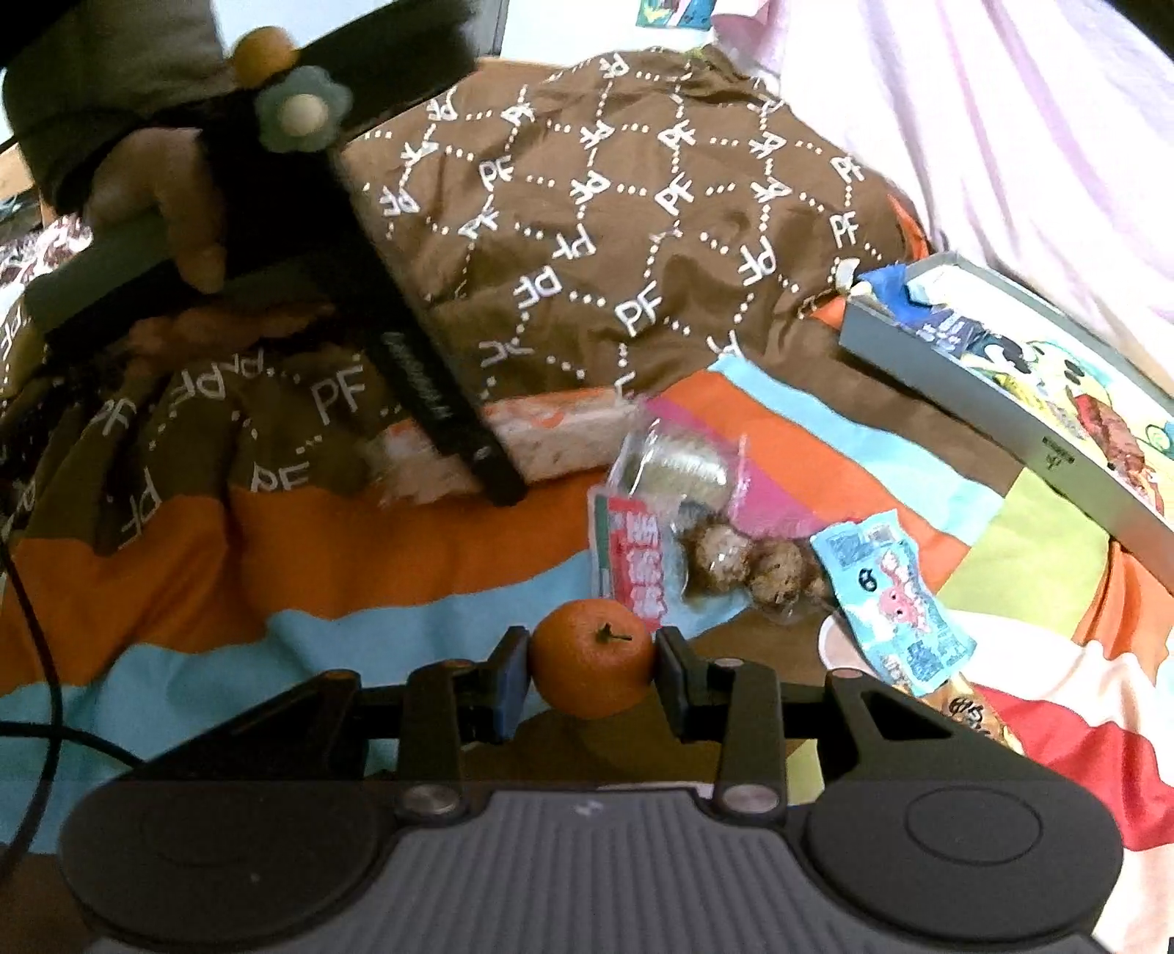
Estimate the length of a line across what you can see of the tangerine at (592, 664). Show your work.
Physical span ≈ 3.2 cm
Endpoints: (586, 599), (598, 718)
Span in the image = √((598 − 586)² + (718 − 599)²) = 120 px
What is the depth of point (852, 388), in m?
0.327
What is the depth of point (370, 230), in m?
0.123
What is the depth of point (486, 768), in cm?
15.7
